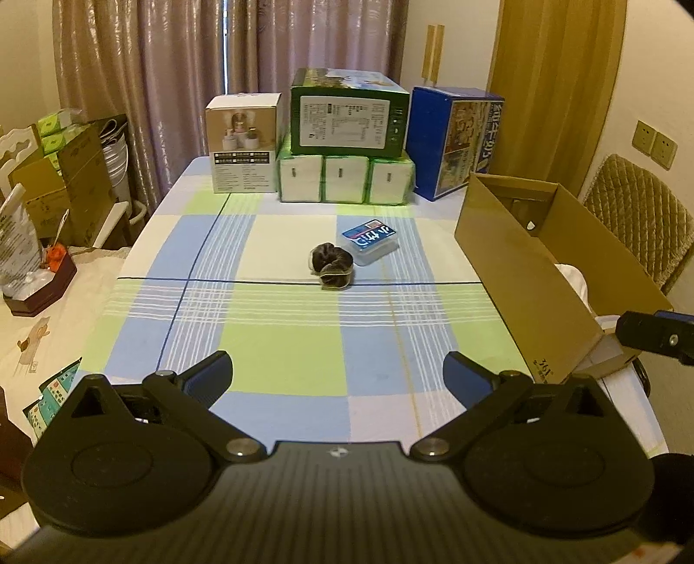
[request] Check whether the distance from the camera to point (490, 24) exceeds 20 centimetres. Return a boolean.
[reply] true
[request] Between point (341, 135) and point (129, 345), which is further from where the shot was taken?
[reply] Comparing point (341, 135) and point (129, 345), the more distant object is point (341, 135).
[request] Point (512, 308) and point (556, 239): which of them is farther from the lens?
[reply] Of point (512, 308) and point (556, 239), the more distant from the viewpoint is point (556, 239).
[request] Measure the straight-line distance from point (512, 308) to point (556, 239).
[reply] The 3D distance between point (512, 308) and point (556, 239) comes to 26.4 centimetres.
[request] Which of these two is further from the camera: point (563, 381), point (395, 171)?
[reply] Out of point (563, 381) and point (395, 171), the one further from the camera is point (395, 171).
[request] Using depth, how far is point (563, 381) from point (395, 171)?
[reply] Point (563, 381) and point (395, 171) sit about 45.6 centimetres from each other.
